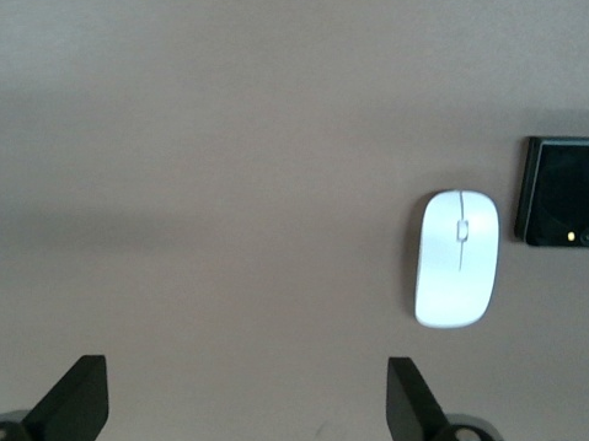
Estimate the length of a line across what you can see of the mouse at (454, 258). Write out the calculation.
True span ≈ 5.6 cm
Edges: (420, 255), (496, 263)
Span in pixels = √((496 − 420)² + (263 − 255)²) = 76 px
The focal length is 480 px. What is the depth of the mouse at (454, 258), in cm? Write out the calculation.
Distance = focal length × true span ÷ span in pixels = 480 × 5.6 ÷ 76 = 35.4 cm
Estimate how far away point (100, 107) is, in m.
0.34
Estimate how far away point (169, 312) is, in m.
0.39
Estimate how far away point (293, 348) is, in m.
0.40
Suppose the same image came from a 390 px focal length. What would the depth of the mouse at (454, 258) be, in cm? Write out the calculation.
Distance = focal length × true span ÷ span in pixels = 390 × 5.6 ÷ 76 = 28.7 cm
